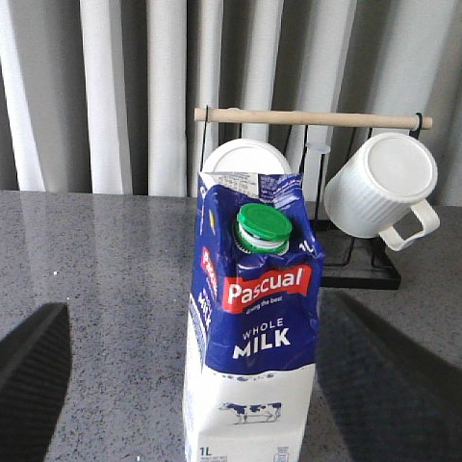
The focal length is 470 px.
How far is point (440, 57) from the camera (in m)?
0.60
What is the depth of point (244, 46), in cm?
60.5
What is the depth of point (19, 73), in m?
0.61
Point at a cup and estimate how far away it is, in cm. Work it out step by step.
Pixel: (388, 178)
Edges: (354, 236), (429, 153)
Size in pixels = sqrt((429 - 354)^2 + (236 - 153)^2) = 112 px
Real size: about 11.2 cm
Distance = focal length * real size / size in pixels = 470 * 11.2 / 112 = 47.0 cm
